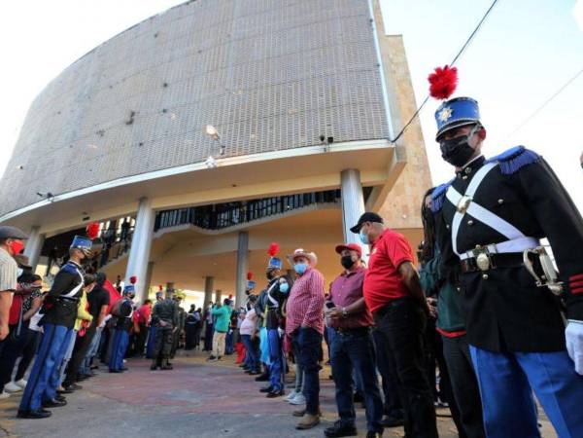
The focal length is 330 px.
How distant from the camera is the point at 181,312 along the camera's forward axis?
401 inches

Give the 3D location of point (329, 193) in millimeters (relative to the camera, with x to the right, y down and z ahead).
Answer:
(1467, -984, 12430)

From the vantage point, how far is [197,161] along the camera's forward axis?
1034cm

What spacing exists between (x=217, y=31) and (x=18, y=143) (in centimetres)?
1303

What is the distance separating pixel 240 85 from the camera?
11.0 m

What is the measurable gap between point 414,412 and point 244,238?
13.2 m

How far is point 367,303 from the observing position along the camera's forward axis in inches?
97.4

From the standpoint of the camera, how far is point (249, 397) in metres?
4.34

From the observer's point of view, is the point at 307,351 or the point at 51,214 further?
the point at 51,214

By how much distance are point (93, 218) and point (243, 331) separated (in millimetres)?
10337

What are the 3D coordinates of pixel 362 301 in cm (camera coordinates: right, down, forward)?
(62, 71, 280)

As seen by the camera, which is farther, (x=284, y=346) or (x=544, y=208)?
(x=284, y=346)

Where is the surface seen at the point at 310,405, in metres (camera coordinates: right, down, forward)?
(0.18, 1.73, 3.02)

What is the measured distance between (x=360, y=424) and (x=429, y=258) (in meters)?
1.71

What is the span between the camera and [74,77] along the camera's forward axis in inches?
639

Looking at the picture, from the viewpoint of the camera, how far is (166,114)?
1184 centimetres

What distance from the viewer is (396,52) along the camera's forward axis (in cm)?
1536

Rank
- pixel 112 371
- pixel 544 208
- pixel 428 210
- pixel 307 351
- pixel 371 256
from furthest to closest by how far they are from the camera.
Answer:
pixel 112 371
pixel 307 351
pixel 371 256
pixel 428 210
pixel 544 208

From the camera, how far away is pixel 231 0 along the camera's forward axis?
42.7ft

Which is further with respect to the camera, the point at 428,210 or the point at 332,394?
the point at 332,394

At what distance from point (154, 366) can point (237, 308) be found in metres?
5.87

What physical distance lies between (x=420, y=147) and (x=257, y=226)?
7763mm

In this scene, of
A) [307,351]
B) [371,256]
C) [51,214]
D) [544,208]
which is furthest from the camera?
[51,214]
